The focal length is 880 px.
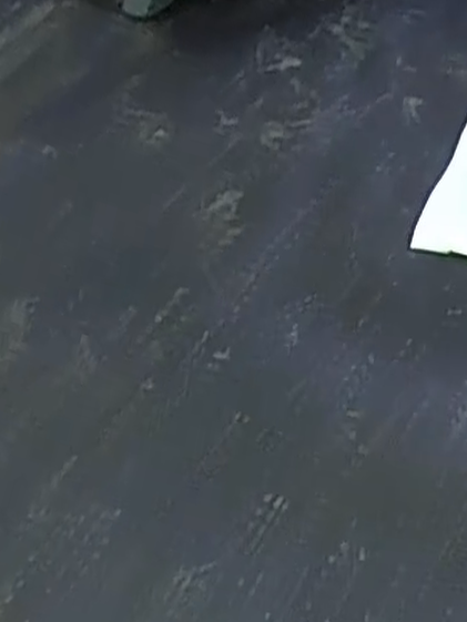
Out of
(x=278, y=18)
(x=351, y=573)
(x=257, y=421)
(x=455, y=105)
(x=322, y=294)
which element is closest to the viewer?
(x=351, y=573)

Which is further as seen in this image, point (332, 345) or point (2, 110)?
point (2, 110)

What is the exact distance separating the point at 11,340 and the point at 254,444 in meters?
0.121

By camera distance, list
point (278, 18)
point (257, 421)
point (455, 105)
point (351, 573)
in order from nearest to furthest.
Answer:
point (351, 573) → point (257, 421) → point (455, 105) → point (278, 18)

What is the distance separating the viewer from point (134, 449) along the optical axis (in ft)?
1.140

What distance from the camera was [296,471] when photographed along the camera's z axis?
331 mm

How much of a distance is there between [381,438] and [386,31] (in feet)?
0.923

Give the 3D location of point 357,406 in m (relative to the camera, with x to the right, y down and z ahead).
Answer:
(0.048, 0.037, 0.344)

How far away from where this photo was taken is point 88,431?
0.355m

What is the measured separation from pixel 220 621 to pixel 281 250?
172 millimetres

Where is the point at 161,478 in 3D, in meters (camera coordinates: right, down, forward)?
(-0.027, 0.062, 0.337)

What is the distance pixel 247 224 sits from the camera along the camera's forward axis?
1.381ft

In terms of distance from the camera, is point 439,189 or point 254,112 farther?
point 254,112

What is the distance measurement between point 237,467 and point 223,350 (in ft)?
0.176

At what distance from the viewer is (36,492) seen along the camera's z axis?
1.121 ft

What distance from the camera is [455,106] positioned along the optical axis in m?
0.461

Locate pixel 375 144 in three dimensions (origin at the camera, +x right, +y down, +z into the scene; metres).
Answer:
(0.073, -0.085, 0.447)

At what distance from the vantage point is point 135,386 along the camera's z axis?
36.6cm

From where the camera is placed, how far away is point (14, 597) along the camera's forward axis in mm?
315

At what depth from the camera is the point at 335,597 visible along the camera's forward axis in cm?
29.9

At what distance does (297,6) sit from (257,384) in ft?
0.974

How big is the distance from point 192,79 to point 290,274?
161 millimetres
